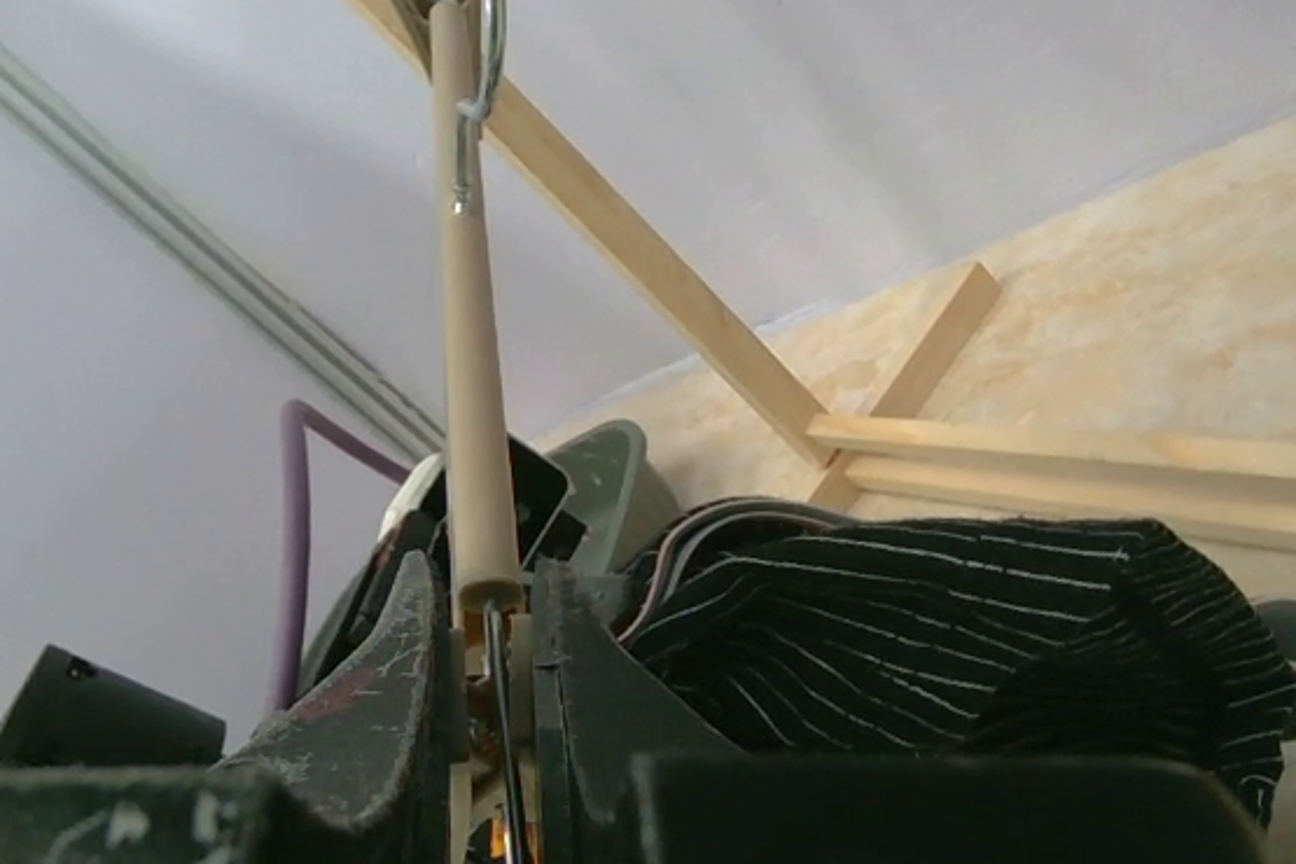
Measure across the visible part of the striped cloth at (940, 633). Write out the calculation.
Actual size ≈ 13.0 cm
Edge pixels: (633, 589), (1294, 685)
Size in the image = √((1294 - 633)² + (685 - 589)²) = 668 px
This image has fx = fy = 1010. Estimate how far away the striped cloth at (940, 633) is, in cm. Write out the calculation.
Distance from the camera = focal length · actual size / size in the image = 1010 · 13.0 / 668 = 19.7 cm
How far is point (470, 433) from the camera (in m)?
0.149
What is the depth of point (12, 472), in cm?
78.7
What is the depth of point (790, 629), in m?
0.181
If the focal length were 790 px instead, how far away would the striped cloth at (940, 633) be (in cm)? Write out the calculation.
Distance from the camera = focal length · actual size / size in the image = 790 · 13.0 / 668 = 15.4 cm
